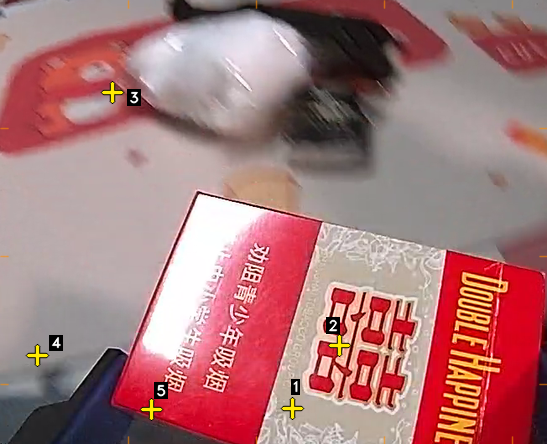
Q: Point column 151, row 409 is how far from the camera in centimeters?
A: approx. 9.8 cm
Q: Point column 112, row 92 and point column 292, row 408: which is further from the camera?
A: point column 112, row 92
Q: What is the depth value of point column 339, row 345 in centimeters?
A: approx. 10.3 cm
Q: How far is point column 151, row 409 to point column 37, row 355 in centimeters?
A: approx. 15.9 cm
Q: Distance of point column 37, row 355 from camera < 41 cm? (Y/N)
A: Y
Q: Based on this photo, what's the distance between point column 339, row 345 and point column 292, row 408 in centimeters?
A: approx. 1.7 cm
